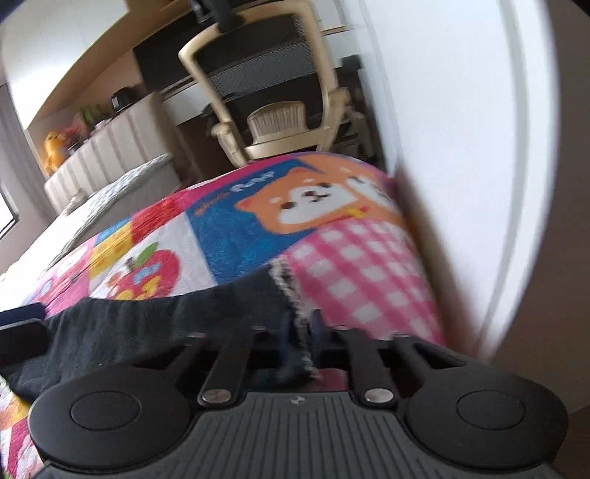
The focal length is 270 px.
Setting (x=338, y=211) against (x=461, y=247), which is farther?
(x=338, y=211)

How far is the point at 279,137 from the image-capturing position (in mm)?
835

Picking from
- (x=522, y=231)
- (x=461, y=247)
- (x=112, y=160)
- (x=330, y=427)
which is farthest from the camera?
(x=112, y=160)

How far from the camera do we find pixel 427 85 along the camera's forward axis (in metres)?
0.17

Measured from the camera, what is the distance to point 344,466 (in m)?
0.04

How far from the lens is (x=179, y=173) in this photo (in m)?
1.23

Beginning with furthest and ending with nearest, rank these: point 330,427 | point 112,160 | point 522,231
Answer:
point 112,160 → point 522,231 → point 330,427

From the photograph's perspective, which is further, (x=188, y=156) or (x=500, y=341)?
(x=188, y=156)

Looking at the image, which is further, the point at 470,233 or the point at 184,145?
the point at 184,145

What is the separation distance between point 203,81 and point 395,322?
3.050 ft

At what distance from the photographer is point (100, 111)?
1.45m

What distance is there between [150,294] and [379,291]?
0.730 ft

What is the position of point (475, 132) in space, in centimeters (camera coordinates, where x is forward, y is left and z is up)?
(11.7, -9.6, 6.5)

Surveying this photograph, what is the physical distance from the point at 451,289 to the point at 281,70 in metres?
0.81

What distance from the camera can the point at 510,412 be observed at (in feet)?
0.13

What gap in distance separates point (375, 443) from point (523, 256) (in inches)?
3.98

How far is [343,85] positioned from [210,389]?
0.91 meters

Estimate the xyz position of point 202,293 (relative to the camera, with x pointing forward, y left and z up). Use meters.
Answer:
(0.194, 0.071, -0.030)

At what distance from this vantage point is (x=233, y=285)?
0.19 metres

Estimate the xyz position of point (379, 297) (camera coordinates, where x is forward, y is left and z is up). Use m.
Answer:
(0.177, -0.054, -0.030)

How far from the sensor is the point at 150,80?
50.24 inches

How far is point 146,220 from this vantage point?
0.38 meters

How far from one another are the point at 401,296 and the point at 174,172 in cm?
128.2
